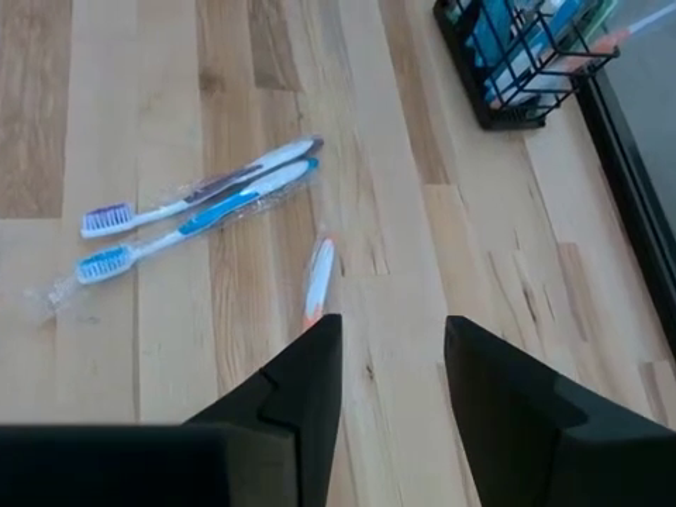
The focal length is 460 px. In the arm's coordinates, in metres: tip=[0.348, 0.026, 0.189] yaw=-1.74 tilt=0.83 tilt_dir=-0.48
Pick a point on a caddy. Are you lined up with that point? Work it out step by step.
Caddy: pixel (530, 57)
Where the gripper would land if lowered straight down: (263, 408)
Gap right in the image ~ 0.187 m
Gap up in the image ~ 0.281 m
Image right, in the arm's axes = (cos(yaw), sin(yaw)) = (cos(-1.74), sin(-1.74)) = (-0.168, -0.986)
Image up, in the arm's axes = (-sin(yaw), cos(yaw)) = (0.986, -0.168)
Move = gap right * image right + gap up * image up = 0.187 * (-0.168, -0.986) + 0.281 * (0.986, -0.168) = (0.246, -0.232) m
Goal = tip + move = (0.348, 0.026) + (0.246, -0.232) = (0.594, -0.206) m
Length of the move = sqrt(0.246**2 + (-0.232)**2) = 0.338 m
Lined up (within 0.02 m)? 0.338 >= 0.02, so no
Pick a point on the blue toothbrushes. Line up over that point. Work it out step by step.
Blue toothbrushes: pixel (210, 216)
Where the gripper would land if lowered straight down: (263, 408)
Gap right in the image ~ -0.047 m
Gap up in the image ~ 0.123 m
Image right, in the arm's axes = (cos(yaw), sin(yaw)) = (cos(-1.74), sin(-1.74)) = (-0.168, -0.986)
Image up, in the arm's axes = (-sin(yaw), cos(yaw)) = (0.986, -0.168)
Move = gap right * image right + gap up * image up = -0.047 * (-0.168, -0.986) + 0.123 * (0.986, -0.168) = (0.129, 0.026) m
Goal = tip + move = (0.348, 0.026) + (0.129, 0.026) = (0.477, 0.052) m
Length of the move = sqrt(0.129**2 + 0.026**2) = 0.132 m
Lined up already (within 0.02 m)? 0.132 >= 0.02, so no
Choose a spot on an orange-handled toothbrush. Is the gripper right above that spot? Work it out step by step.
Orange-handled toothbrush: pixel (320, 279)
Where the gripper would land if lowered straight down: (263, 408)
Gap right in the image ~ 0.034 m
Gap up in the image ~ 0.089 m
Image right, in the arm's axes = (cos(yaw), sin(yaw)) = (cos(-1.74), sin(-1.74)) = (-0.168, -0.986)
Image up, in the arm's axes = (-sin(yaw), cos(yaw)) = (0.986, -0.168)
Move = gap right * image right + gap up * image up = 0.034 * (-0.168, -0.986) + 0.089 * (0.986, -0.168) = (0.082, -0.048) m
Goal = tip + move = (0.348, 0.026) + (0.082, -0.048) = (0.430, -0.022) m
Length of the move = sqrt(0.082**2 + (-0.048)**2) = 0.095 m
Lined up (within 0.02 m)? 0.095 >= 0.02, so no
